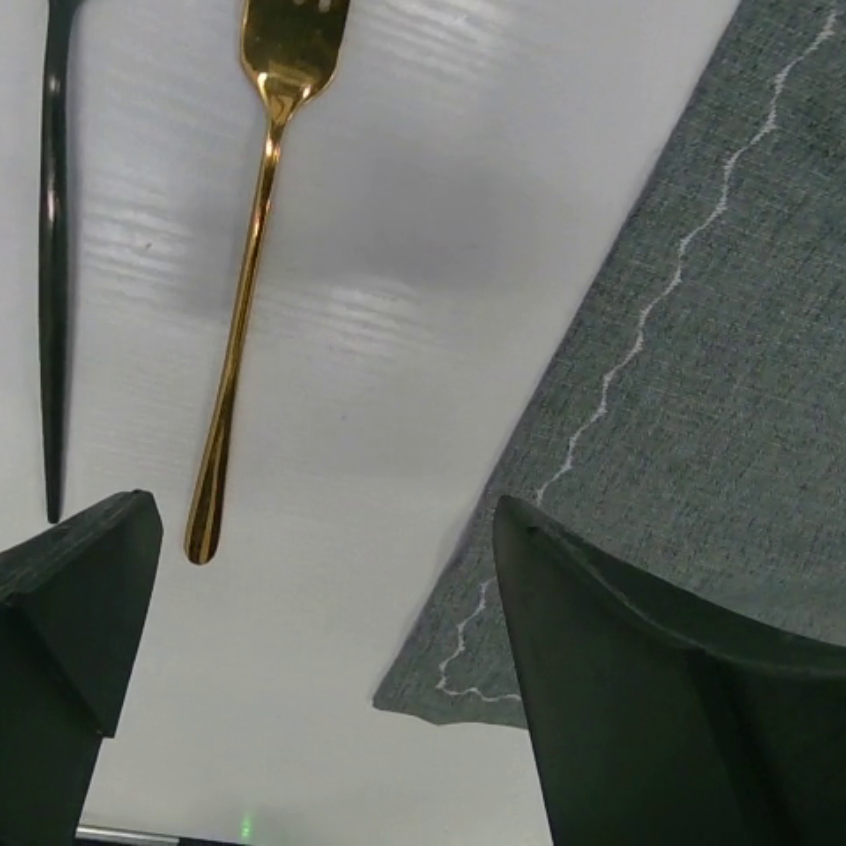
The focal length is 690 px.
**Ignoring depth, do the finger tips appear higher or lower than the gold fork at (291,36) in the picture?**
Lower

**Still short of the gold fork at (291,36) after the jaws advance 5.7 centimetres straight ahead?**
Yes

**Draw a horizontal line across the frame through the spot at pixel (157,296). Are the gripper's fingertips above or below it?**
Below

